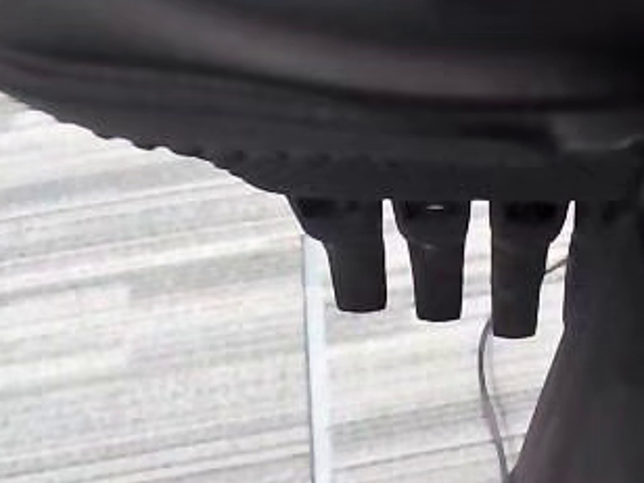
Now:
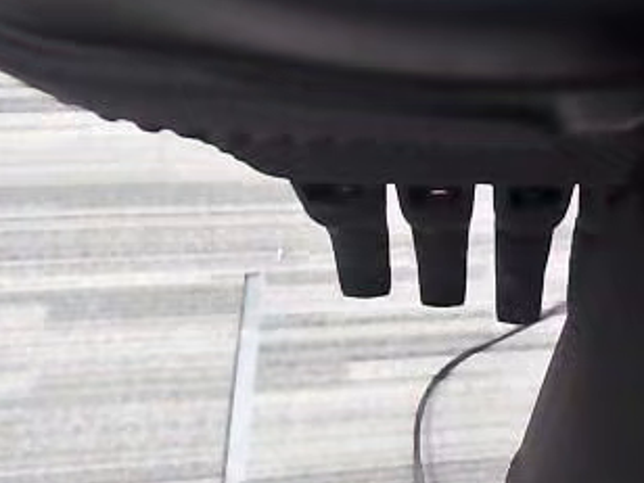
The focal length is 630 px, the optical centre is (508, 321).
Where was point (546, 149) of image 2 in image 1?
on the gripper
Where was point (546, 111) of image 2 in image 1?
on the gripper
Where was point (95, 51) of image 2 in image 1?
on the gripper
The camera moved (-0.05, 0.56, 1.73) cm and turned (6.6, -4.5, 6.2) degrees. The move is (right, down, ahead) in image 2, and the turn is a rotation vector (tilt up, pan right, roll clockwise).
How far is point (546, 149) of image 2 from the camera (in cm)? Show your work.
Same point in image 1: it moves with the camera, so can't triangulate
Depth ~ 6.7 cm
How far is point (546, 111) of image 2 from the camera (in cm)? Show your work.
Same point in image 1: it moves with the camera, so can't triangulate
Depth ~ 5.8 cm
